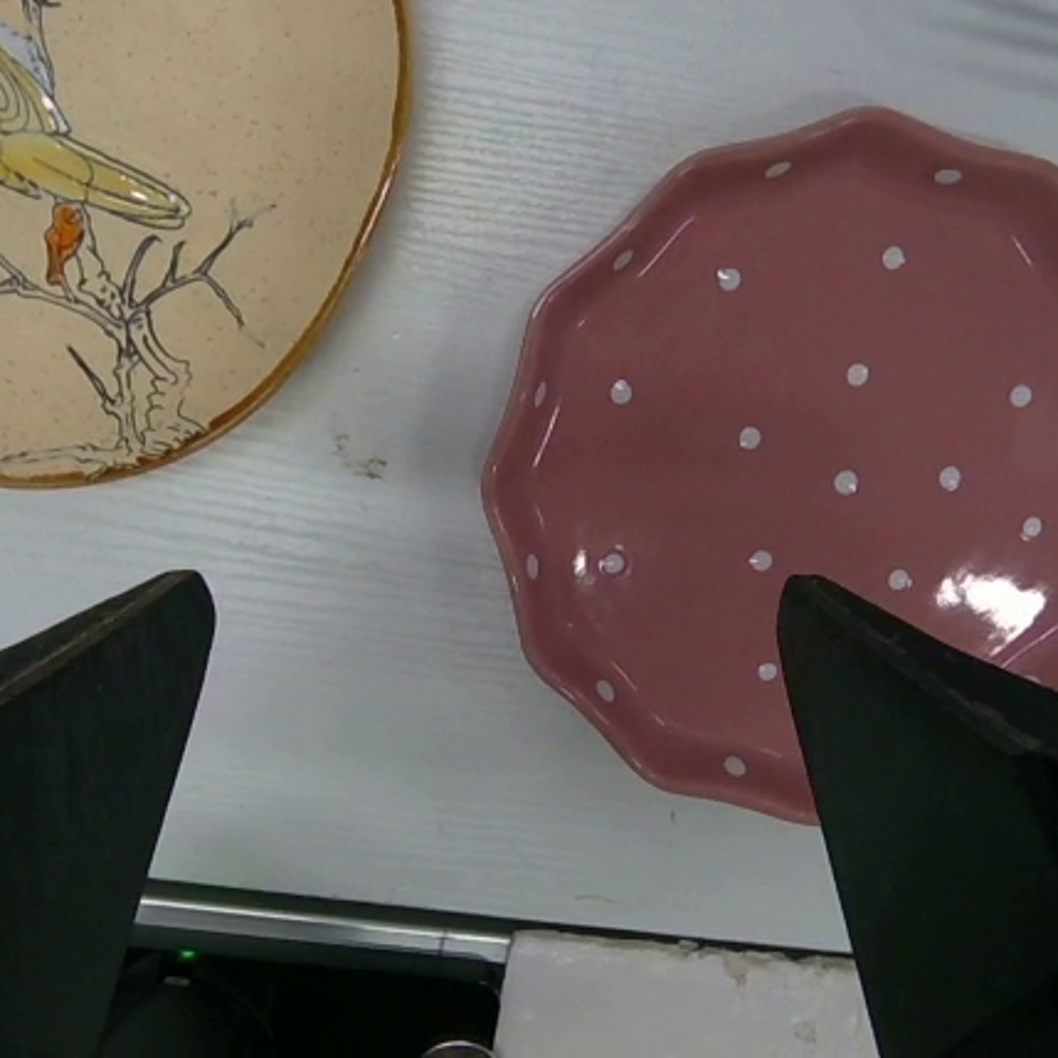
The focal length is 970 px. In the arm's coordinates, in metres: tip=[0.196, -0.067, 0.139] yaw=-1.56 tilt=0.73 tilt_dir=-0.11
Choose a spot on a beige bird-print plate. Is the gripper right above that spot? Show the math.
Beige bird-print plate: at (48, 146)
Going straight down, the gripper lands at: (467, 469)
Offset right in the picture ≈ -0.106 m
Offset up in the picture ≈ 0.086 m
Picture right, in the arm's axes = (cos(yaw), sin(yaw)) = (cos(-1.56), sin(-1.56)) = (0.011, -1.000)
Picture up, in the arm's axes = (-sin(yaw), cos(yaw)) = (1.000, 0.011)
Move = offset right × picture right + offset up × picture up = -0.106 × (0.011, -1.000) + 0.086 × (1.000, 0.011) = (0.085, 0.107) m
New position = tip + move = (0.196, -0.067) + (0.085, 0.107) = (0.281, 0.040) m
Length of the move = √(0.085² + 0.107²) = 0.137 m
Lined up (within 0.02 m)? 0.137 ≥ 0.02, so no
